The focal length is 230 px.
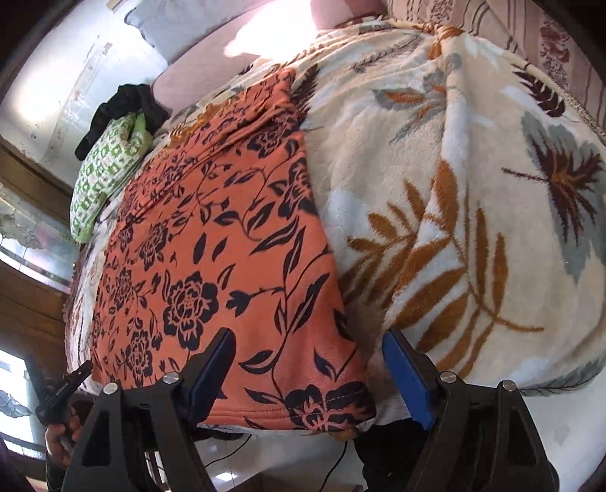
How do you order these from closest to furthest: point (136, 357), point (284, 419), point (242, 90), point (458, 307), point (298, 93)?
point (458, 307)
point (284, 419)
point (136, 357)
point (298, 93)
point (242, 90)

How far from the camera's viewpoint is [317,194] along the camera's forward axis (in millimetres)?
178

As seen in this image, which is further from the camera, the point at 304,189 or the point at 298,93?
the point at 298,93

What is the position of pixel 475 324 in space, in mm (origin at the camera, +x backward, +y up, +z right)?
(-99, -31, 92)

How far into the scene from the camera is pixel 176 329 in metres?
0.184

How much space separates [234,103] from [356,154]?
0.355 m

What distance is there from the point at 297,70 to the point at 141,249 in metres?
0.408

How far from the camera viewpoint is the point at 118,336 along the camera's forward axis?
240 millimetres

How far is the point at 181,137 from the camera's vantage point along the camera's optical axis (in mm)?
411

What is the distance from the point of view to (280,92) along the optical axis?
25.5 centimetres

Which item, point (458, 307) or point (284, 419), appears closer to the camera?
point (458, 307)

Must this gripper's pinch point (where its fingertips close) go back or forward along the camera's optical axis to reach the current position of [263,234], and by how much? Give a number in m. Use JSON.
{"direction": "forward", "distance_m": 0.048}

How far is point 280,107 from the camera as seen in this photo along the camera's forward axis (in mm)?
234

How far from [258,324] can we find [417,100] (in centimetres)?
25.2

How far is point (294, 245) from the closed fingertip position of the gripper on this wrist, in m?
0.058

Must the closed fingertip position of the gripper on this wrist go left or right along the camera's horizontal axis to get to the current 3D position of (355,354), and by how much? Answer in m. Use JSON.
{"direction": "right", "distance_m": 0.024}

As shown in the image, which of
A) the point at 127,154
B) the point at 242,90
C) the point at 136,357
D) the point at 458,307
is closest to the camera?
the point at 458,307

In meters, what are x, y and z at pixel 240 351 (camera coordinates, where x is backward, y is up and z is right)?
(-0.149, -0.059, -0.046)

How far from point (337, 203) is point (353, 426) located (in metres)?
0.141

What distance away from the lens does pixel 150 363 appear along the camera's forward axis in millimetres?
191

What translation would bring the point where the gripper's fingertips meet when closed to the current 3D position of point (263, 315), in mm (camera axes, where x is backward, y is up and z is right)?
(-19, 4, -30)

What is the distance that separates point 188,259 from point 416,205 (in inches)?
8.08

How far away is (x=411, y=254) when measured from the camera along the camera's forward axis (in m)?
0.111

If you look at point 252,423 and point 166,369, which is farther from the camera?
point 166,369

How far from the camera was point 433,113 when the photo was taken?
0.156 m

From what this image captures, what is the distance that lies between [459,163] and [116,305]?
0.438 meters

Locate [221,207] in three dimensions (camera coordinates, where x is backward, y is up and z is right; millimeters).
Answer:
(-216, 59, -86)
